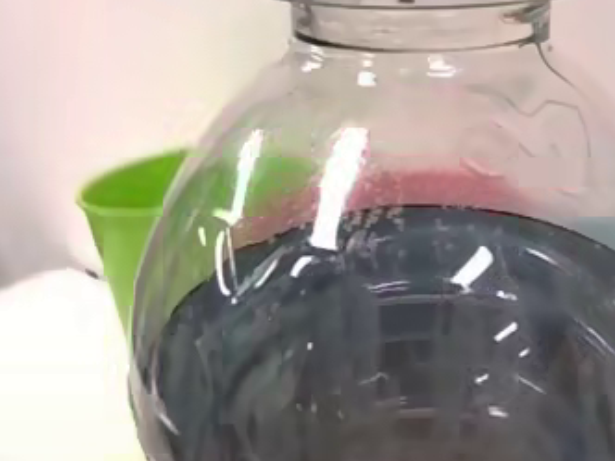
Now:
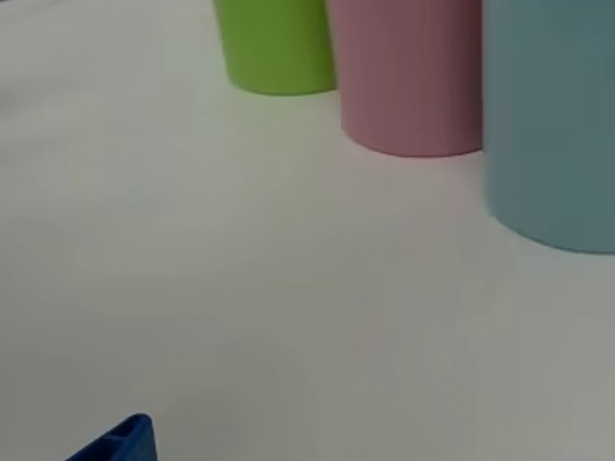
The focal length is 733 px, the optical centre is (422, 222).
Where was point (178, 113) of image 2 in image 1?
out of view
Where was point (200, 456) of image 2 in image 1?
out of view
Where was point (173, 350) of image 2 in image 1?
out of view
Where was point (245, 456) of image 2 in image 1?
out of view
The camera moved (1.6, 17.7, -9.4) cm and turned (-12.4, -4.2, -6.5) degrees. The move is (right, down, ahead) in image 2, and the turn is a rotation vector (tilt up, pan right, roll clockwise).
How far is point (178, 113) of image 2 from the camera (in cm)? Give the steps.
Match in image 1: out of view, so can't triangulate
Depth by eye: about 65.2 cm
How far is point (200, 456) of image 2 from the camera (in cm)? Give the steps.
Match in image 1: out of view, so can't triangulate
Depth by eye: about 33.5 cm
